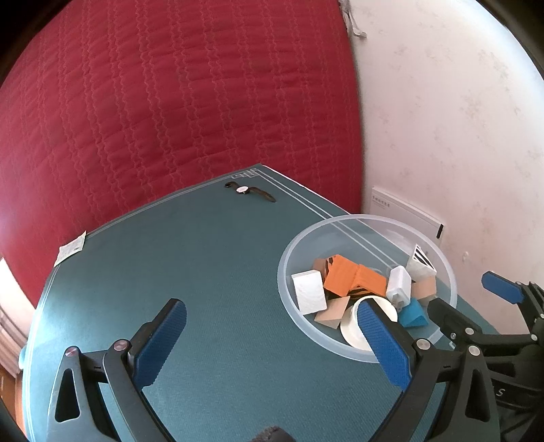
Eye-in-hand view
Q1. Let me check the distance from the spot at pixel [398, 256] to the spot at pixel [314, 79]. In centimetres, please.
A1. about 68.5 cm

Q2. Less than 67 cm from the camera: is that where the spot at pixel [144, 266] is? Yes or no?
A2. yes

Q3. So how far is the spot at pixel [213, 288] from the spot at pixel [144, 266], in centimetres?
A3. about 16.5 cm

